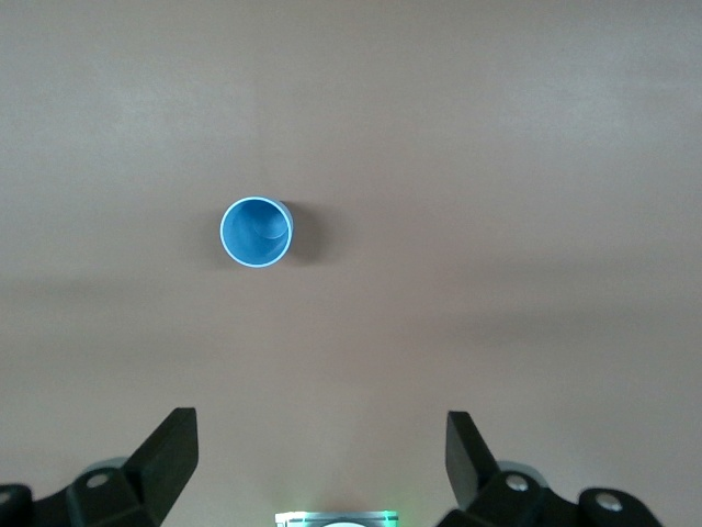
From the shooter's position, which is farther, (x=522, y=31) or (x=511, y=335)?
(x=511, y=335)

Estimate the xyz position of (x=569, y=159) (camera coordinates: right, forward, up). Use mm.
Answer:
(282, 551, 138)

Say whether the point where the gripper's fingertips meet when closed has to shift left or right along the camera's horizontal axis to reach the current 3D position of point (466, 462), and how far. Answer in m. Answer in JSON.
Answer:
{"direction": "right", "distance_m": 0.043}

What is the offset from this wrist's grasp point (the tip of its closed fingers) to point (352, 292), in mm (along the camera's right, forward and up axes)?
(9, 429, 22)

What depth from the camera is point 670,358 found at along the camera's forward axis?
0.610 meters

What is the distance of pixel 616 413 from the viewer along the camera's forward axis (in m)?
0.630

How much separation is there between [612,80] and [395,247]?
13.57 inches

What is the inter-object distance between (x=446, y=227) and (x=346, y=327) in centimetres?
19.7

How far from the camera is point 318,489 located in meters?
0.662

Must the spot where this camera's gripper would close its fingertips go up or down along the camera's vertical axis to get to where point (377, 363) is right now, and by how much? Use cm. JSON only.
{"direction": "down", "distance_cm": 8.3}

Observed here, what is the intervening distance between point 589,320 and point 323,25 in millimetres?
533

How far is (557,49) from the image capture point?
52.3cm

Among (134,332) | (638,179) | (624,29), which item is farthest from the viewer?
(134,332)

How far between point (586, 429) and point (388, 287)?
37.7cm

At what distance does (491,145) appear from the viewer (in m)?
0.548

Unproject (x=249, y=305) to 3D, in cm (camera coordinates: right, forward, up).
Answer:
(-14.7, 59.8, -5.7)

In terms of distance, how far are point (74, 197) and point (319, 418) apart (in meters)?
0.463

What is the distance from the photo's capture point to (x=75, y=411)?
63.5 cm

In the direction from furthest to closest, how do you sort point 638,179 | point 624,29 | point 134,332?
point 134,332 > point 638,179 > point 624,29

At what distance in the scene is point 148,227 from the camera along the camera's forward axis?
57.5 centimetres

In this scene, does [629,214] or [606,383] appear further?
[606,383]

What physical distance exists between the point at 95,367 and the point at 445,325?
0.514 metres

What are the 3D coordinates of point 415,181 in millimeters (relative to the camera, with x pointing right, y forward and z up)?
(81, 559, 110)

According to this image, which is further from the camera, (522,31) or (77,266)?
(77,266)

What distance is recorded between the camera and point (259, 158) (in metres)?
0.554

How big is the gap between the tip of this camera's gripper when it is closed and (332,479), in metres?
0.565

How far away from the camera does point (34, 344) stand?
61.2 cm
